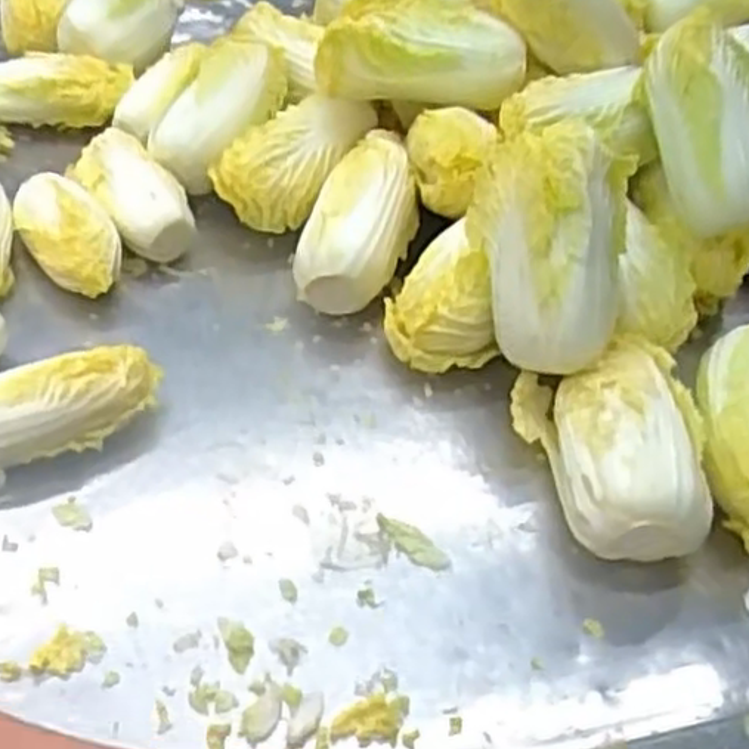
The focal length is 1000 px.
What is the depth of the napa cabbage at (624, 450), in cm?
57.6
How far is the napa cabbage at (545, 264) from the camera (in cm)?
59.9
